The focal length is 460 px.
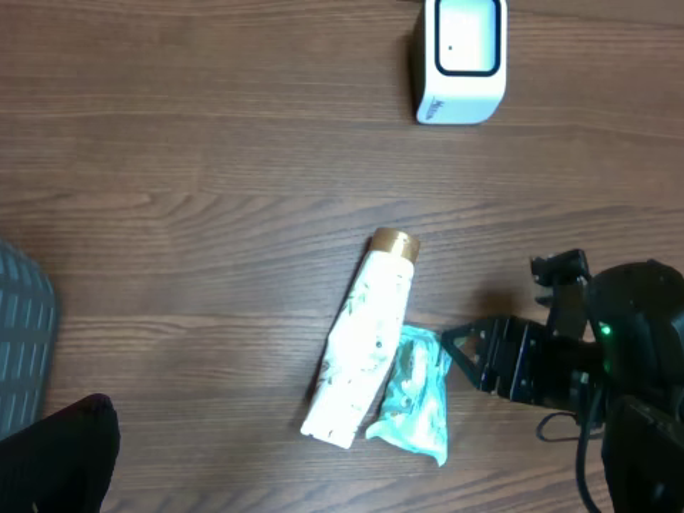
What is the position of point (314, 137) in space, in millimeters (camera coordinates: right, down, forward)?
(-30, -130, 509)

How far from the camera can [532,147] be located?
542 millimetres

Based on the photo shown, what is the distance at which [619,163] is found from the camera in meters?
0.553

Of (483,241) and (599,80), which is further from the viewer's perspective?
(599,80)

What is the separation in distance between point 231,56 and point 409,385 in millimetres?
400

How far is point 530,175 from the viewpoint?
21.01 inches

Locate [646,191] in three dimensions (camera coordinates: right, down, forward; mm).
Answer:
(371, -79, 550)

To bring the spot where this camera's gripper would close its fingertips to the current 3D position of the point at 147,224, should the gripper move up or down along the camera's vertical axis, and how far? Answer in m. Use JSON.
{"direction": "up", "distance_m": 0.066}

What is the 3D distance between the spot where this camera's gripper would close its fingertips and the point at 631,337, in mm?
247

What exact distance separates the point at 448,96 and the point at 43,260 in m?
0.433

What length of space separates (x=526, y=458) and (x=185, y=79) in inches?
21.18

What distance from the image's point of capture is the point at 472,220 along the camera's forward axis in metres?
0.513

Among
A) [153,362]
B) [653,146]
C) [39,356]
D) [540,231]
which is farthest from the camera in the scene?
[653,146]

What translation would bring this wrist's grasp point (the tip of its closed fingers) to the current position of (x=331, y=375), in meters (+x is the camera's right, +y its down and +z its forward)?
(-0.011, 0.074, 0.326)

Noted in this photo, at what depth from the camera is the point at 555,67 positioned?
0.569m

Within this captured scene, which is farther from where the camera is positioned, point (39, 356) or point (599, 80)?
point (599, 80)

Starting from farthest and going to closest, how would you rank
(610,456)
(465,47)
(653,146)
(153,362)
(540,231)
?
1. (653,146)
2. (540,231)
3. (465,47)
4. (153,362)
5. (610,456)

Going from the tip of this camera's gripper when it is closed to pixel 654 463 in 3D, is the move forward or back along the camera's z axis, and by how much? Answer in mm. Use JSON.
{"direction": "back", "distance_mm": 22}

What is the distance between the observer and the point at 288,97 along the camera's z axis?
1.689ft

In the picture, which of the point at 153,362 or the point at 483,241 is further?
the point at 483,241

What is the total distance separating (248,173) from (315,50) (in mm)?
168

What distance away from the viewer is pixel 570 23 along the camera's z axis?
1.924 ft

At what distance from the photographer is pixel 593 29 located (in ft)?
1.933

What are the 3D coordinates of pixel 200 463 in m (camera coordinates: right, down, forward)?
(-0.131, 0.192, 0.429)

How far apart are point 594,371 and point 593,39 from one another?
46.9 centimetres

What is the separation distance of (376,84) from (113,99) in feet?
0.937

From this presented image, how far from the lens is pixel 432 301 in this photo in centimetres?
48.8
